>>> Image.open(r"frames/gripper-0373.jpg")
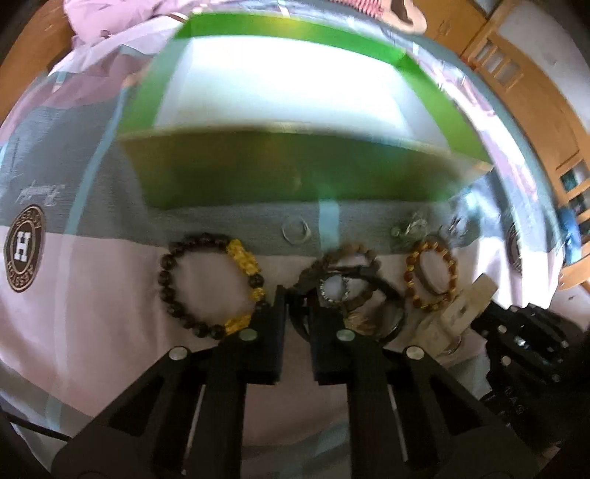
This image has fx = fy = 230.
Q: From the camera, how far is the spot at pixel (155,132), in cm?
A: It's roughly 7.4 centimetres from the lens.
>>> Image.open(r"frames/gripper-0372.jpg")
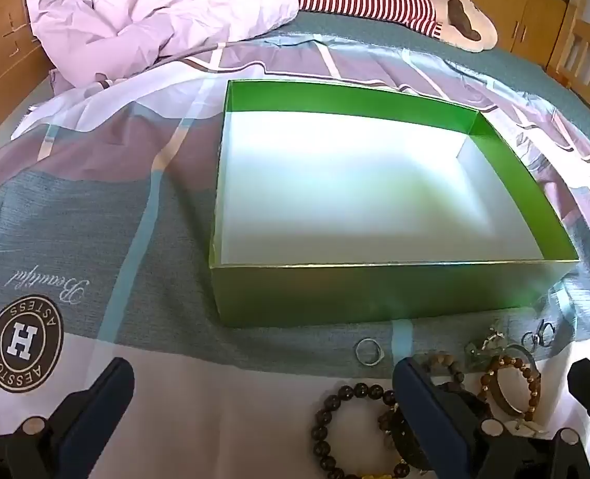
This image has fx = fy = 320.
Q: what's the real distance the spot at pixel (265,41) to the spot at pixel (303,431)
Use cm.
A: Around 61.9 centimetres.
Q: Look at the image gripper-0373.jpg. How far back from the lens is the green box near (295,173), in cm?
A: Maybe 12.5 centimetres.
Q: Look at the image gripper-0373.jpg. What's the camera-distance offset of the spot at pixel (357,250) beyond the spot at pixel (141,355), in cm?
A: About 5.6 centimetres.
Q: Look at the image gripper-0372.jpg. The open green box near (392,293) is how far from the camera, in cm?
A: Estimated at 17.7 centimetres.
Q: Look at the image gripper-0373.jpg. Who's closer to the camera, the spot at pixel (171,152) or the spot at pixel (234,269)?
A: The nearer one is the spot at pixel (171,152).
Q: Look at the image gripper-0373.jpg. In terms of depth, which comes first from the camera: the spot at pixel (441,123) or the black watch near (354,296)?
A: The black watch near (354,296) is in front.
